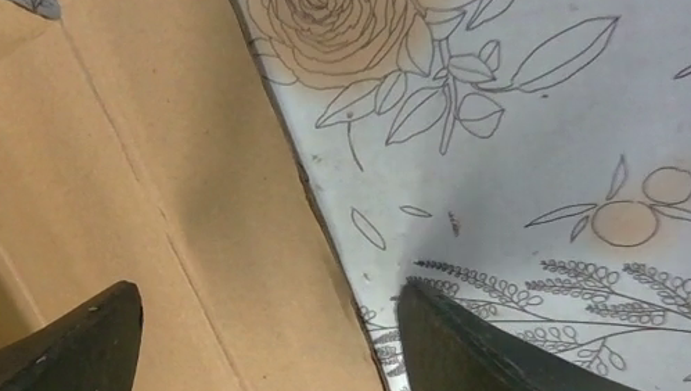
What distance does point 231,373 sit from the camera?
194 millimetres

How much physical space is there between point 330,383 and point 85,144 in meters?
0.103

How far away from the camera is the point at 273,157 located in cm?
15.2

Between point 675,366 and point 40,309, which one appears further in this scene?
point 40,309

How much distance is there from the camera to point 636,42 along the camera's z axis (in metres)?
0.114

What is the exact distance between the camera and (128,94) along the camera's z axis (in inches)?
6.33

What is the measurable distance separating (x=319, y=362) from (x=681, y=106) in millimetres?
113

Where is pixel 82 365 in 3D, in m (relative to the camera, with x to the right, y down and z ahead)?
(-0.045, 0.029, 0.096)

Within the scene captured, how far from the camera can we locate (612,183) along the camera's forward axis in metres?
0.125

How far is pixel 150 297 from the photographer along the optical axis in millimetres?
194

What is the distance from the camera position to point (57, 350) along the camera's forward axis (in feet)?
0.294

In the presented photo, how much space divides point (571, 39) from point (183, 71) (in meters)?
0.090

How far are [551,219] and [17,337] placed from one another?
20.6cm

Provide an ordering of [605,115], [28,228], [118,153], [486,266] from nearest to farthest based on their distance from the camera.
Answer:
[605,115]
[486,266]
[118,153]
[28,228]

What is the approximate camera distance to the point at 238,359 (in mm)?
190

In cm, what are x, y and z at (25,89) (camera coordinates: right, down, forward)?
(-9.9, -3.3, 17.5)

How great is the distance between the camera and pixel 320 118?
143 mm

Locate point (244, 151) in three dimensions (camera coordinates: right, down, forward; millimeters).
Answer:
(-27, -11, 155)

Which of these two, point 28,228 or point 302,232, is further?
point 28,228

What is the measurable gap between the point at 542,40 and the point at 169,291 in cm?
13.2

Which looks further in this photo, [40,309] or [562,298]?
[40,309]

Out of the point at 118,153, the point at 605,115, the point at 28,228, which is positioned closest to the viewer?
the point at 605,115
